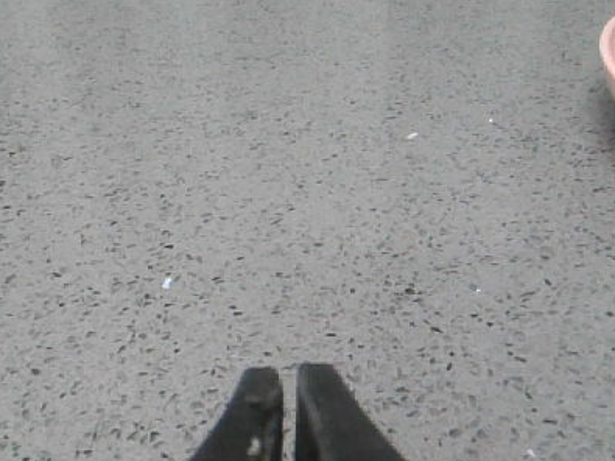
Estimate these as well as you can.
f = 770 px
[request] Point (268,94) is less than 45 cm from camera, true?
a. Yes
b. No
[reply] a. Yes
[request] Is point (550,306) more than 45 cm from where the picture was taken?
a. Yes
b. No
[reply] b. No
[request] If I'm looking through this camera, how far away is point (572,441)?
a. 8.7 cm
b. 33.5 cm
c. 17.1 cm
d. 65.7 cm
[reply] c. 17.1 cm
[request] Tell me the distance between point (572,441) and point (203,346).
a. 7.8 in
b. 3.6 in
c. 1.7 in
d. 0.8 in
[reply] b. 3.6 in
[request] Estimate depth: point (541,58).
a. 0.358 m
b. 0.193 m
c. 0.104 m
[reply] a. 0.358 m
